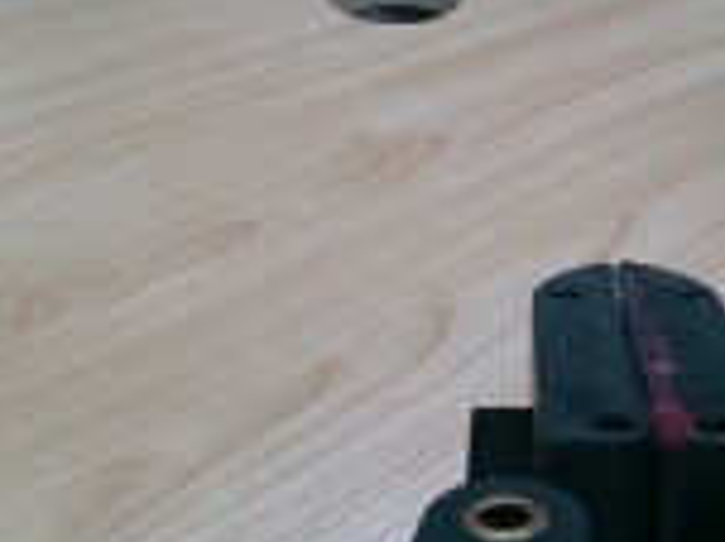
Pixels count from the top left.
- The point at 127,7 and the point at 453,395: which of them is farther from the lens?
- The point at 127,7.
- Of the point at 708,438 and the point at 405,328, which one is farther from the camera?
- The point at 405,328.
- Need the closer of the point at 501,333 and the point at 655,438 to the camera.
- The point at 655,438.
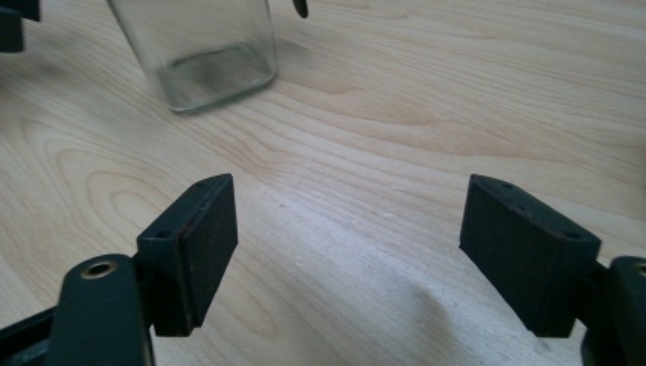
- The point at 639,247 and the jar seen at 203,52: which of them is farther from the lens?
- The jar seen at 203,52.
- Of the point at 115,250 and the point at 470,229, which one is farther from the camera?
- The point at 115,250.
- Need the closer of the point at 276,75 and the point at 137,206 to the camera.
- The point at 137,206.
